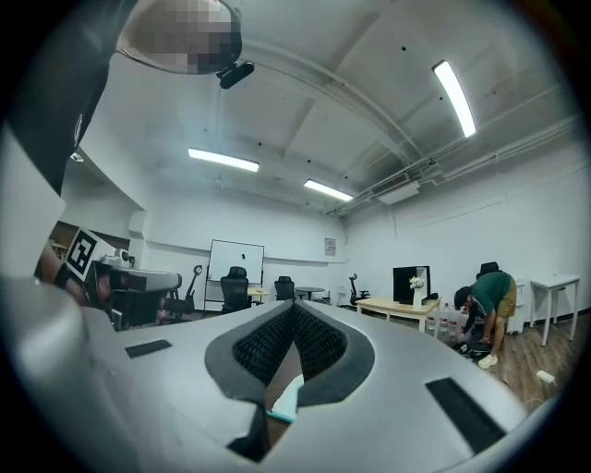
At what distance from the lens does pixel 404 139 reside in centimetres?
202.9

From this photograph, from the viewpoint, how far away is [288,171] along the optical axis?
315.4cm

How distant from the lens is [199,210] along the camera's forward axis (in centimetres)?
311.7

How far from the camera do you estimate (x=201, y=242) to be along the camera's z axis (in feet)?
9.912

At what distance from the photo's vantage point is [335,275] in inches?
175.24

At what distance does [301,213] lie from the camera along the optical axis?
4333 mm

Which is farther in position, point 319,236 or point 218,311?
point 319,236

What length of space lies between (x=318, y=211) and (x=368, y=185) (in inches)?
70.61

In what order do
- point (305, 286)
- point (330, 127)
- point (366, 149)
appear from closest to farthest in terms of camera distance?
point (330, 127), point (366, 149), point (305, 286)

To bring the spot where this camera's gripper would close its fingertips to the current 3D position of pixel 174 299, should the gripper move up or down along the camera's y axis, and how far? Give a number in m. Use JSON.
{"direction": "down", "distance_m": 1.143}

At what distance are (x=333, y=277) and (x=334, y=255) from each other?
0.741 meters

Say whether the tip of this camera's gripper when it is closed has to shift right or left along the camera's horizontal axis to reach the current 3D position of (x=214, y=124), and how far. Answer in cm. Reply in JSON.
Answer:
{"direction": "left", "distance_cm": 145.6}

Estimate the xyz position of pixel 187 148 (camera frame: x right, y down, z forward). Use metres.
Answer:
(-2.351, -1.878, 2.333)

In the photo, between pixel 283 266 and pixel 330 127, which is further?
pixel 283 266

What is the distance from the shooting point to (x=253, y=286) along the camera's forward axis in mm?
3210

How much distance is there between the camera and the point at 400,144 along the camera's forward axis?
1971 millimetres

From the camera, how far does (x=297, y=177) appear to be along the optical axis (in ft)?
11.048

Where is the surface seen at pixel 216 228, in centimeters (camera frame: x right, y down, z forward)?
(-196.3, -12.5, 322.8)

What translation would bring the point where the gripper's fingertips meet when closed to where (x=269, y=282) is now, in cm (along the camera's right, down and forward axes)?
(-67.0, 122.8, 342.3)

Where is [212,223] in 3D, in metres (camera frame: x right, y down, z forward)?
(-2.063, -0.265, 3.211)

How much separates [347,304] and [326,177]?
3971mm

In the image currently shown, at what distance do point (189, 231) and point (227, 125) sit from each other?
251.8 centimetres

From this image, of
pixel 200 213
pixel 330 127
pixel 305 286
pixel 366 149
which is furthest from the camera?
pixel 305 286

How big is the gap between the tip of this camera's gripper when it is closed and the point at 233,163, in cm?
267.5

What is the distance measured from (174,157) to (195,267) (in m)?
2.685

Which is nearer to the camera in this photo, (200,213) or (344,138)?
(344,138)

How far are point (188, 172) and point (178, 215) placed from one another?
1.099 metres
